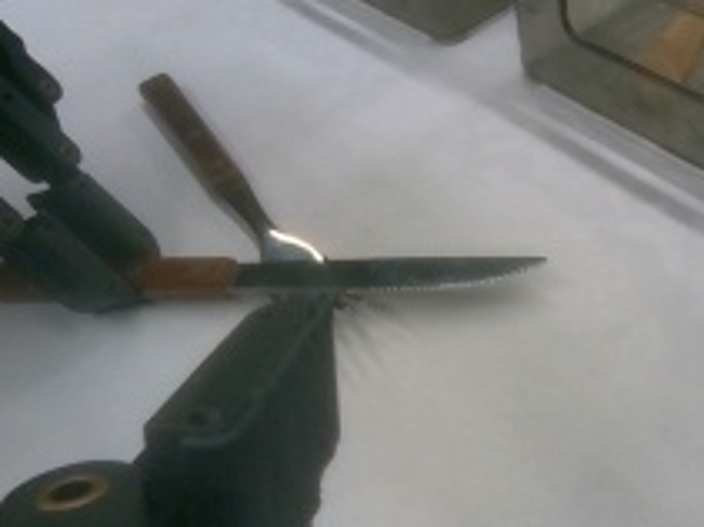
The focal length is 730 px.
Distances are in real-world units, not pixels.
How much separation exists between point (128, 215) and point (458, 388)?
13.7 centimetres

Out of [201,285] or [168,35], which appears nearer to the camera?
[201,285]

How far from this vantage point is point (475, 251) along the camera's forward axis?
9.85 inches

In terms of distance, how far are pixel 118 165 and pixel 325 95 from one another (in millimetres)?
94

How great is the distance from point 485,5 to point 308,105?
0.312 feet

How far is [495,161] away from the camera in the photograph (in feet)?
0.915

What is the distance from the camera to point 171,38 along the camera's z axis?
40.8 centimetres

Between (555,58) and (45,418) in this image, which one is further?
(555,58)

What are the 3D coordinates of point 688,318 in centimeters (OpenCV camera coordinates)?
(10.3, 1.7, 20.7)

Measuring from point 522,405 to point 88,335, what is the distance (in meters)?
0.155

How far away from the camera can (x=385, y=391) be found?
0.221 metres

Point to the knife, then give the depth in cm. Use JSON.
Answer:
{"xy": [365, 278], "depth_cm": 24.6}

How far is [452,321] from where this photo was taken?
0.232 meters

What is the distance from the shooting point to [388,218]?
0.896 feet

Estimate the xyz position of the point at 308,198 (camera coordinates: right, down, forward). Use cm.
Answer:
(-1.5, -2.5, 29.3)

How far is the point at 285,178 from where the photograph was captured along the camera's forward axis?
1.001 ft

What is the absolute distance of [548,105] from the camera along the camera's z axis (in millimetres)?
295

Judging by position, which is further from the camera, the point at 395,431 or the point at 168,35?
the point at 168,35
